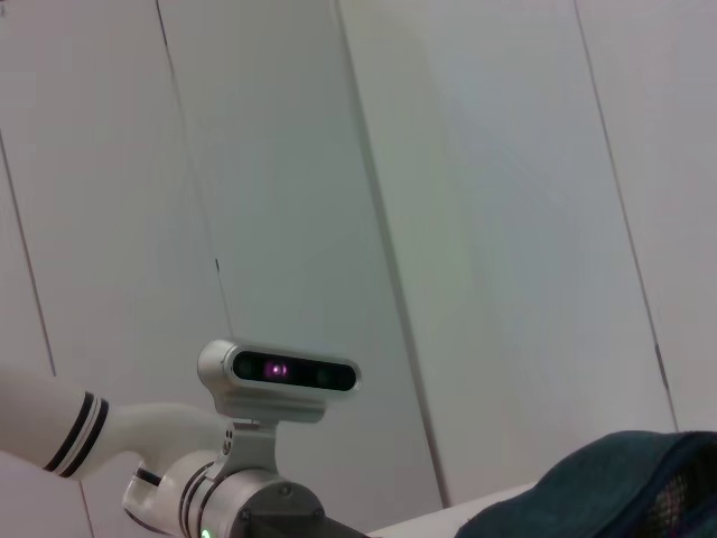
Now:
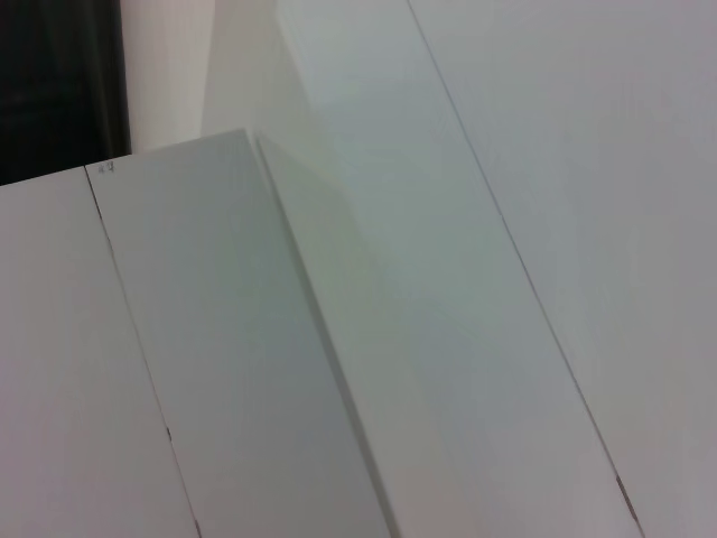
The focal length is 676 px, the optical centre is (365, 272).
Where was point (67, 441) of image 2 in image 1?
[121, 252]
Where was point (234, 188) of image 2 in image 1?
[300, 20]
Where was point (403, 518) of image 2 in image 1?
[428, 366]
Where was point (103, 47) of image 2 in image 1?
out of view
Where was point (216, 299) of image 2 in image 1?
[272, 135]
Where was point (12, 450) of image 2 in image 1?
[69, 253]
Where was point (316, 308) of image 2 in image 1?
[369, 158]
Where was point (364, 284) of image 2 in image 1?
[425, 135]
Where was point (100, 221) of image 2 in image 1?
[162, 38]
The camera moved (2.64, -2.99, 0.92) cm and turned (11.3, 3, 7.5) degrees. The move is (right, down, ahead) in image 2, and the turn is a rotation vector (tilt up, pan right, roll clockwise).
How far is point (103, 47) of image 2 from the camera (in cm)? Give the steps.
Same point in image 1: out of view, so can't triangulate
Depth by eye ≈ 328.9 cm
